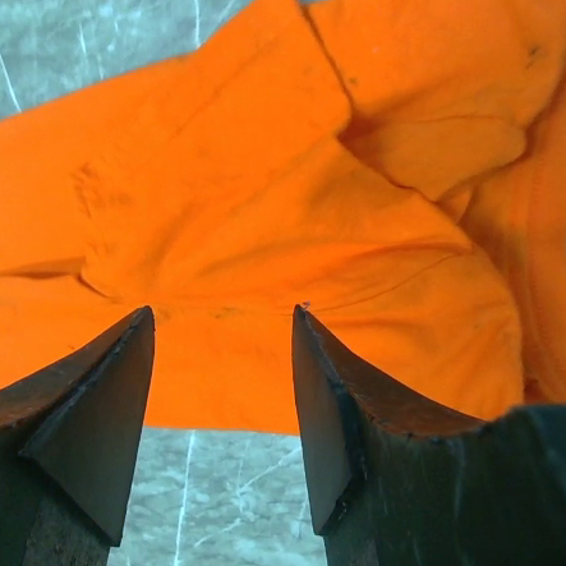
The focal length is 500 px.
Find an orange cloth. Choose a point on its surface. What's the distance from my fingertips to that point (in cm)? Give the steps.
Where the fingertips would meet: at (221, 321), depth ~ 14.9 cm
Orange cloth: at (363, 153), depth ~ 20.6 cm
Ahead = object depth - fingertip depth = 20.6 - 14.9 = 5.7 cm
Right of the fingertips ~ 5.6 cm
Down from the fingertips ~ -6.2 cm
Total distance = sqrt(ahead**2 + right**2 + down**2) = sqrt(5.7**2 + 5.6**2 + (-6.2)**2) = 10.1 cm
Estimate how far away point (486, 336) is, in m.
0.195
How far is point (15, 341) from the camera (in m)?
0.347
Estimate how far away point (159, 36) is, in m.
0.260
